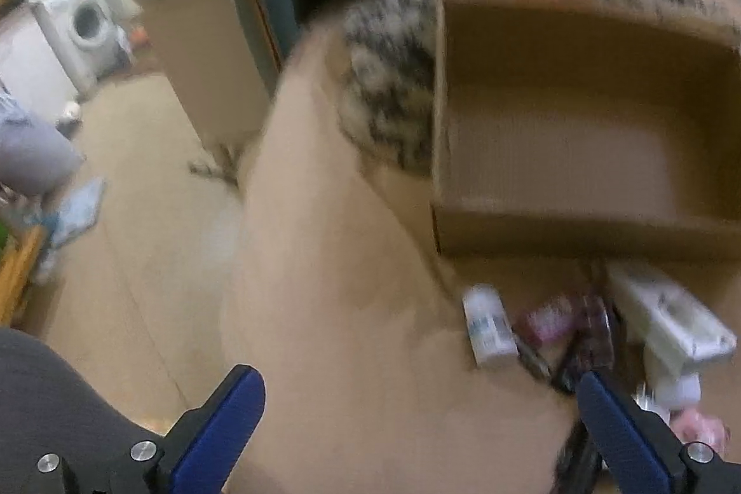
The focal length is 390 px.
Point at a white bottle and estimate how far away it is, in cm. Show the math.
Location: (487, 324)
Endpoints: (467, 330), (507, 318)
Apparent span = sqrt((507 - 467)**2 + (330 - 318)**2) = 42 px
Real span ~ 2.5 cm
Distance from the camera = focal length * real span / apparent span = 390 * 2.5 / 42 = 23.2 cm
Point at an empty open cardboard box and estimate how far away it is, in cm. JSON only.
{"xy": [604, 229], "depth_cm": 20.2}
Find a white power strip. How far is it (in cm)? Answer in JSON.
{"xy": [670, 319], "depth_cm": 17.7}
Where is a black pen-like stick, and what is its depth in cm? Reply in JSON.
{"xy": [568, 484], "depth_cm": 17.1}
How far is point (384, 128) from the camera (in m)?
0.314
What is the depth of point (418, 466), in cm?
19.5
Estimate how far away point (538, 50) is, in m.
0.292
